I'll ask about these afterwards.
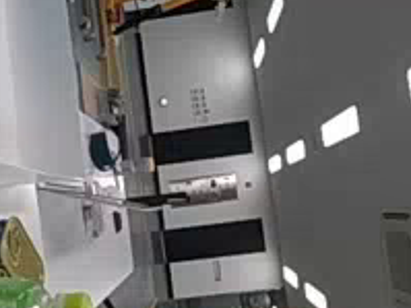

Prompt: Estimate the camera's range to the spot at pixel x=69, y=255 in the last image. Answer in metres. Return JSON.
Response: {"result_m": 1.02}

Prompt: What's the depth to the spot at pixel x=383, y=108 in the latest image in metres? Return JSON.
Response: {"result_m": 3.88}

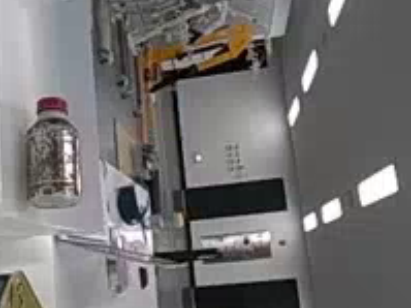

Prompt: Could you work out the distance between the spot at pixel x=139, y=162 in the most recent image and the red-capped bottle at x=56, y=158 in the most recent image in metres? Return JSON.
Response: {"result_m": 4.43}

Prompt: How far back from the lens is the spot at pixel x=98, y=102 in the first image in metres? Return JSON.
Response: {"result_m": 4.74}

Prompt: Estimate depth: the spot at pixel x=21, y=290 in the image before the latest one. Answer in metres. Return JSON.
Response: {"result_m": 0.25}

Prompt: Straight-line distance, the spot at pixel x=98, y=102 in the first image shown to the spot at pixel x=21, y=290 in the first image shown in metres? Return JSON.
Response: {"result_m": 4.65}

